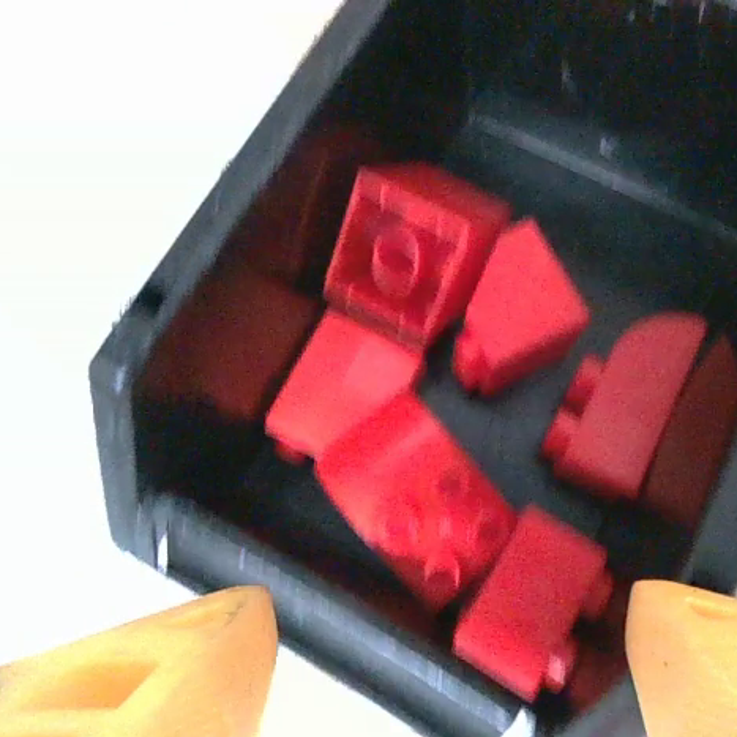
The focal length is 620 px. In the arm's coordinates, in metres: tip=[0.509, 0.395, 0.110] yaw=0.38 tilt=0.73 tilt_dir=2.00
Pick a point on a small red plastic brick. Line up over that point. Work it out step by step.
Small red plastic brick: at (546, 579)
Spot straight below the gripper: (460, 595)
Gap right in the picture ~ 0.019 m
Gap up in the picture ~ 0.003 m
Picture right, in the arm's axes = (cos(yaw), sin(yaw)) = (cos(0.38), sin(0.38)) = (0.929, 0.371)
Picture up, in the arm's axes = (-sin(yaw), cos(yaw)) = (-0.371, 0.929)
Move = gap right * picture right + gap up * picture up = 0.019 * (0.929, 0.371) + 0.003 * (-0.371, 0.929) = (0.017, 0.010) m
New position = tip + move = (0.509, 0.395) + (0.017, 0.010) = (0.526, 0.405) m
Distance to move = sqrt(0.017**2 + 0.010**2) = 0.01972 m
Lined up before moving (within 0.02 m)? 0.01972 < 0.02, so yes
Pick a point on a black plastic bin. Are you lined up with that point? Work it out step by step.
Black plastic bin: at (712, 157)
Spot straight below the gripper: (460, 595)
Gap right in the picture ~ 0.071 m
Gap up in the picture ~ 0.114 m
Picture right, in the arm's axes = (cos(yaw), sin(yaw)) = (cos(0.38), sin(0.38)) = (0.929, 0.371)
Picture up, in the arm's axes = (-sin(yaw), cos(yaw)) = (-0.371, 0.929)
Move = gap right * picture right + gap up * picture up = 0.071 * (0.929, 0.371) + 0.114 * (-0.371, 0.929) = (0.024, 0.132) m
New position = tip + move = (0.509, 0.395) + (0.024, 0.132) = (0.533, 0.527) m
Distance to move = sqrt(0.024**2 + 0.132**2) = 0.134 m
Lined up (within 0.02 m)? 0.134 >= 0.02, so no
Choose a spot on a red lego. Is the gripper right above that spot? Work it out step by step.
Red lego: at (526, 316)
Spot straight below the gripper: (460, 595)
Gap right in the picture ~ 0.018 m
Gap up in the picture ~ 0.068 m
Picture right, in the arm's axes = (cos(yaw), sin(yaw)) = (cos(0.38), sin(0.38)) = (0.929, 0.371)
Picture up, in the arm's axes = (-sin(yaw), cos(yaw)) = (-0.371, 0.929)
Move = gap right * picture right + gap up * picture up = 0.018 * (0.929, 0.371) + 0.068 * (-0.371, 0.929) = (-0.009, 0.070) m
New position = tip + move = (0.509, 0.395) + (-0.009, 0.070) = (0.500, 0.465) m
Distance to move = sqrt((-0.009)**2 + 0.070**2) = 0.071 m
Lined up (within 0.02 m)? 0.071 >= 0.02, so no
